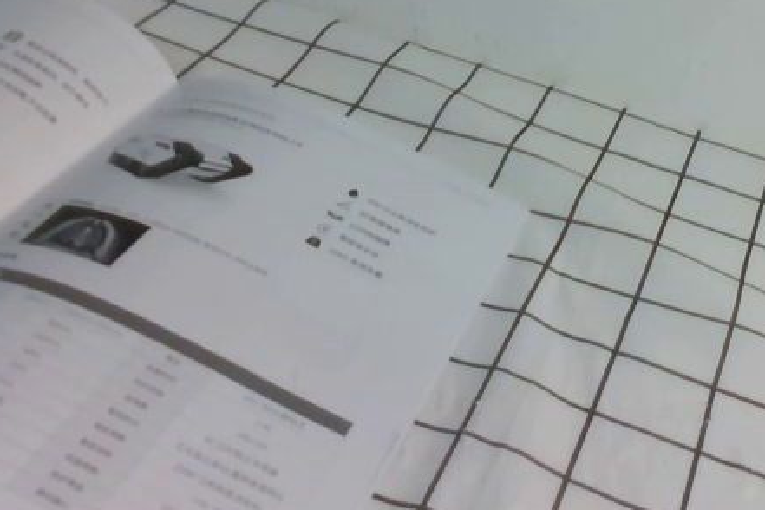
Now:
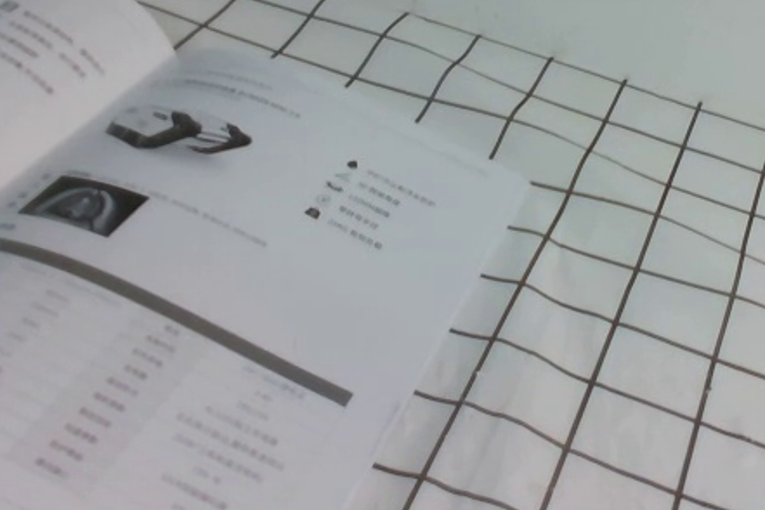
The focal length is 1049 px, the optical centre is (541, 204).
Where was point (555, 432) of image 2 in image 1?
[555, 462]
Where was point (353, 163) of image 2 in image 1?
[353, 192]
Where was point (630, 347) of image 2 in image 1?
[630, 376]
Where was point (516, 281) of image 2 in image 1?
[515, 310]
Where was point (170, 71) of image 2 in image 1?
[173, 101]
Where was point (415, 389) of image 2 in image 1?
[415, 418]
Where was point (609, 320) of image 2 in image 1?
[609, 348]
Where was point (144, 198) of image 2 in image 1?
[146, 227]
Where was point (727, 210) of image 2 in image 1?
[726, 239]
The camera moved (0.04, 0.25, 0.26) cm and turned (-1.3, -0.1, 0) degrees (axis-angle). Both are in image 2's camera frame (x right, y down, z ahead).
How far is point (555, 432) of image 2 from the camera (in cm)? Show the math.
Same point in image 1: (555, 462)
Lens distortion: small
Without the rotation = (555, 462) rotated by (1.3, 0.1, 0) degrees = (557, 437)
Disparity in y = 437 − 432 = 5 px, too small to triangulate
Depth ≈ 43.5 cm
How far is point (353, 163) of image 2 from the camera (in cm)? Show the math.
Same point in image 1: (353, 192)
Lens distortion: small
Without the rotation = (353, 192) rotated by (1.3, 0.1, 0) degrees = (355, 168)
Disparity in y = 168 − 163 = 5 px, too small to triangulate
Depth ≈ 53.4 cm
